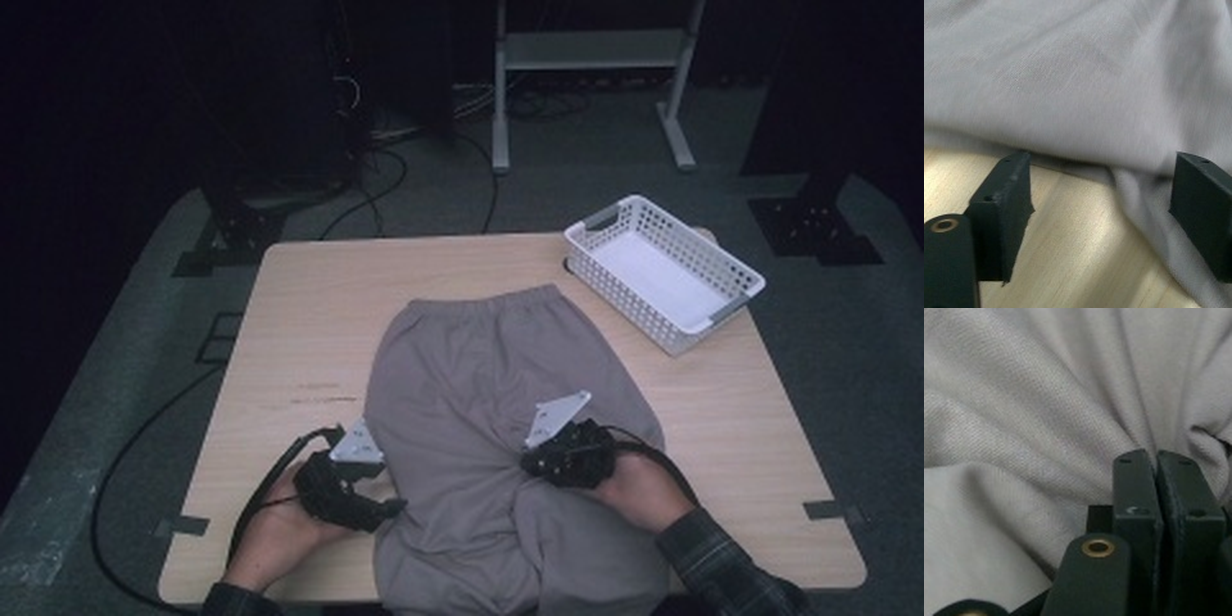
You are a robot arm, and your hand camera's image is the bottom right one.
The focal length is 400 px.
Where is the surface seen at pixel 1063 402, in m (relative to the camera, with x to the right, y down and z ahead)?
(-0.004, -0.018, 0.121)

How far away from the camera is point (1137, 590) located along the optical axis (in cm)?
7.7

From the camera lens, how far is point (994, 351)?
0.391 feet

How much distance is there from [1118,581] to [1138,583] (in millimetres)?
16

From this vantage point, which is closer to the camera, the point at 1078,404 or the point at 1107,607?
the point at 1107,607

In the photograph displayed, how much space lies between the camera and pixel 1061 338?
13.5cm

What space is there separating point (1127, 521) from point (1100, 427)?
52 mm

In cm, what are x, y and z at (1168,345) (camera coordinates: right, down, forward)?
(3.3, -4.2, 14.1)

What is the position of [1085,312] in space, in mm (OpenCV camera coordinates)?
(3, -51, 135)

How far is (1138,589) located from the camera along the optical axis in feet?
0.251

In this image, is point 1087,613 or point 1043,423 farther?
point 1043,423

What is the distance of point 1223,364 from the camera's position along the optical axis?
0.464 feet

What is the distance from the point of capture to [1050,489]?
11.8 centimetres

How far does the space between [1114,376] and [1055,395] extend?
0.024 m

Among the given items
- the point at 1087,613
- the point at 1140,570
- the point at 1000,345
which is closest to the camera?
the point at 1087,613

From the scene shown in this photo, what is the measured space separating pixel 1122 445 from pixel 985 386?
45mm

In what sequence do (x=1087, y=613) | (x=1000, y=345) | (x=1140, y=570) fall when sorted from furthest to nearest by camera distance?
(x=1000, y=345) > (x=1140, y=570) > (x=1087, y=613)

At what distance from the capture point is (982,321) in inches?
4.61

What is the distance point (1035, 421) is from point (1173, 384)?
0.053 metres

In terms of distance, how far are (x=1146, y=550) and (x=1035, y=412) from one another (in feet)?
0.208

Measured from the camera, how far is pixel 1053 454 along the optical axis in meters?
0.123

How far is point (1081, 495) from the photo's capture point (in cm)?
12.0

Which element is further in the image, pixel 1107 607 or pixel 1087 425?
pixel 1087 425
